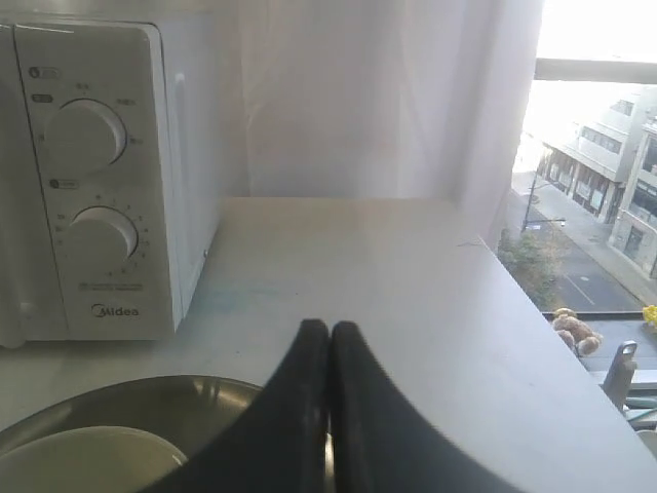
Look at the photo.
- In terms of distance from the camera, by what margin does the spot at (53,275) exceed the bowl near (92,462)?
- 4.5in.
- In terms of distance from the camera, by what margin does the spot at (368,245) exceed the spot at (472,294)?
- 3.8in.
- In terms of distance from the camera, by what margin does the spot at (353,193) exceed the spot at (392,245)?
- 7.0in.
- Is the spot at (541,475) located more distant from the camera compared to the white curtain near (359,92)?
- No.
